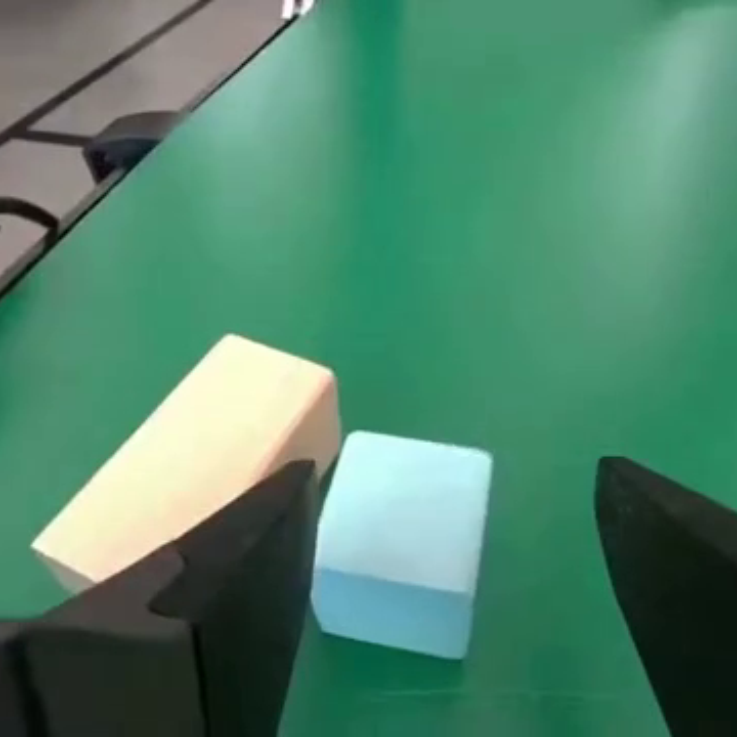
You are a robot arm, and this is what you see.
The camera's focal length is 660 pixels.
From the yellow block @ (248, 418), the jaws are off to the right as seen in the photo.
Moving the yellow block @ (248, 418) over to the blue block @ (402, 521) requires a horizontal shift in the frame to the right.
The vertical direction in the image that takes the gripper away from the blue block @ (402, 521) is up.
